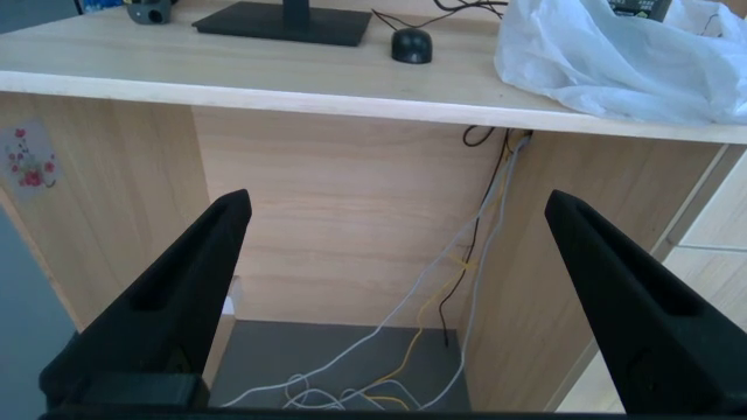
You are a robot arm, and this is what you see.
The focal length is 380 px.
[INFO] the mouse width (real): 0.050 meters.
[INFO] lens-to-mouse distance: 0.457 meters.
